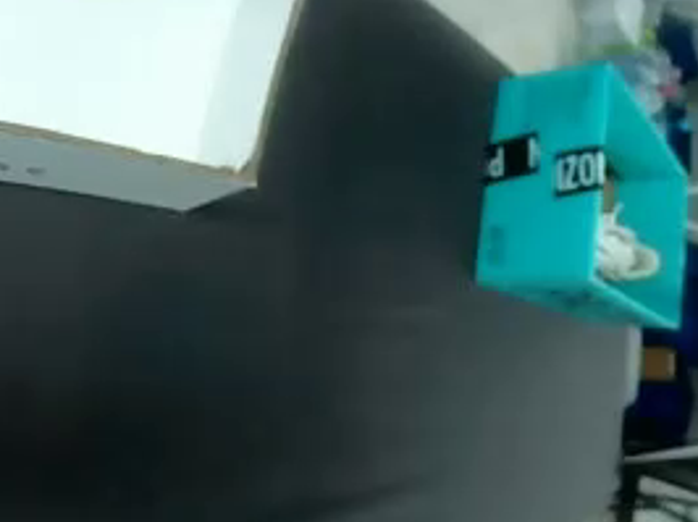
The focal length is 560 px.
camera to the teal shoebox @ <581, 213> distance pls 57.2 centimeters
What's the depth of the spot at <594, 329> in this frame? 92.4 centimeters
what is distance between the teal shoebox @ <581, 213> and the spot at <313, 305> 30.6 centimeters
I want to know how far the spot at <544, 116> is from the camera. 63.9 centimeters
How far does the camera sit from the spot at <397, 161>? 57.9 centimeters
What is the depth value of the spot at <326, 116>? 51.4 centimeters
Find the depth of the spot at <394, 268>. 57.6 centimeters
